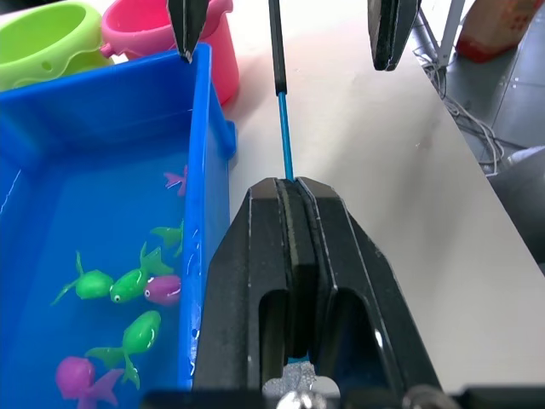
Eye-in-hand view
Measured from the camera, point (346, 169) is 0.275 m away.
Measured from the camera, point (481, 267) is 0.202 m away.
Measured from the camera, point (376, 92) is 0.334 m away.
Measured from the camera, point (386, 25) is 0.119 m away.
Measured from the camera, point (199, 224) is 0.160 m away.
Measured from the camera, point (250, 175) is 0.272 m away.
